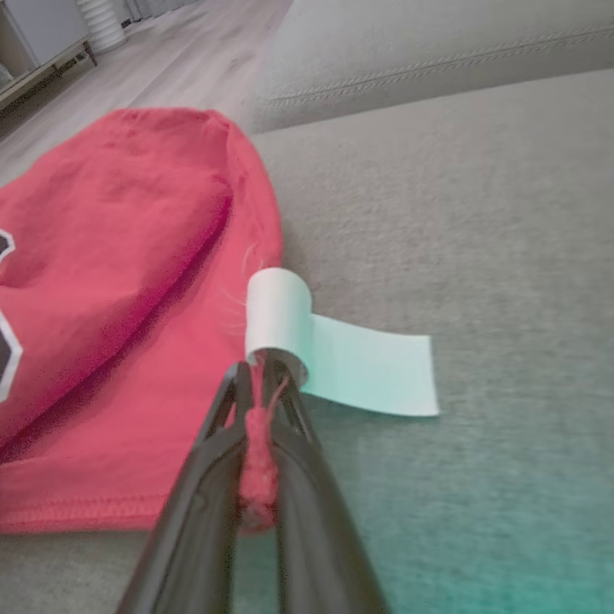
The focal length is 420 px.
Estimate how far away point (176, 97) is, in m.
1.620
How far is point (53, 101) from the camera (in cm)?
226.2
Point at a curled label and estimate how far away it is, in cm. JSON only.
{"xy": [337, 350], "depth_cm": 11.7}
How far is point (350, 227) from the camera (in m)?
0.161
